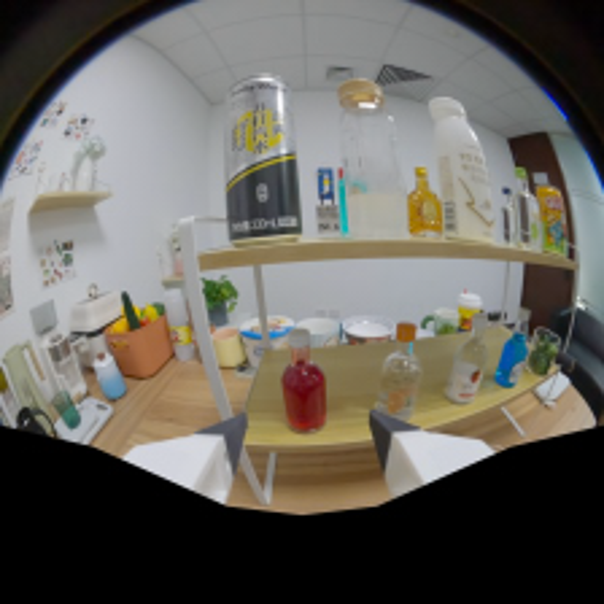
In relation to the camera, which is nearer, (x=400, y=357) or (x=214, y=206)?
(x=400, y=357)

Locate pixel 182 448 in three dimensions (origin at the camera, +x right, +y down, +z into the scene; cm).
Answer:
(-4.9, 5.9, 7.3)

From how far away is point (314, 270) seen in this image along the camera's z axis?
1978 millimetres

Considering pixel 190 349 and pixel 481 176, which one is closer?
pixel 481 176

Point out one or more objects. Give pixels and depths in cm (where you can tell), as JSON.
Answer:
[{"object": "clear bottle", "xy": [400, 378]}, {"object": "small plant", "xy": [217, 295], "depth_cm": 131.1}, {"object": "red cap", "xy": [405, 333], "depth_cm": 18.0}, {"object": "small amber bottle", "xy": [424, 206], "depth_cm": 24.4}, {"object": "tall white bottle", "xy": [462, 165], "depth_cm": 13.1}, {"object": "cork-lidded glass jar", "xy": [368, 160]}]

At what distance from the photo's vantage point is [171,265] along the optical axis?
4.164 ft

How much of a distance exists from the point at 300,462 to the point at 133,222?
48.08 inches

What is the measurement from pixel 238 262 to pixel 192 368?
0.58m

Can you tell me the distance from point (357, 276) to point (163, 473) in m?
2.02

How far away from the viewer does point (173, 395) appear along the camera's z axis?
48.4 centimetres

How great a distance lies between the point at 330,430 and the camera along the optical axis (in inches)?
7.87

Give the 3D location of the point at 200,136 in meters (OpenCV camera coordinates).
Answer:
(-0.864, -1.432, 1.480)

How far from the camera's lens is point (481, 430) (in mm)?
290

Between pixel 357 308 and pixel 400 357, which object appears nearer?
pixel 400 357

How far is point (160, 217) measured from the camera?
1.14 meters

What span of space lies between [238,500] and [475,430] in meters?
0.42

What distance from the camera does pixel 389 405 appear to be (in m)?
0.19

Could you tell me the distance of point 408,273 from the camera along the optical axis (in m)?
1.97
